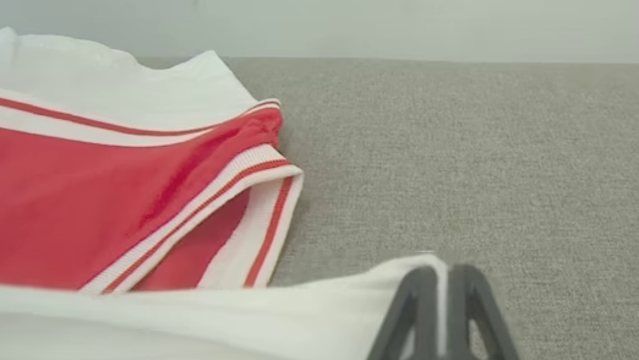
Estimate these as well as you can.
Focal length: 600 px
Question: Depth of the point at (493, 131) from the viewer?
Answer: 298 millimetres

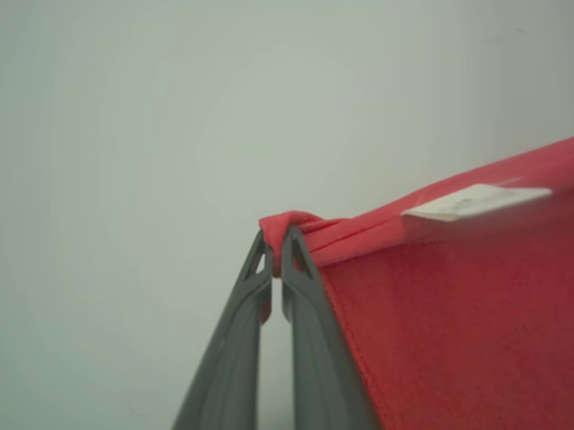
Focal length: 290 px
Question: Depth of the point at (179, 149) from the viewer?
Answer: 454 millimetres

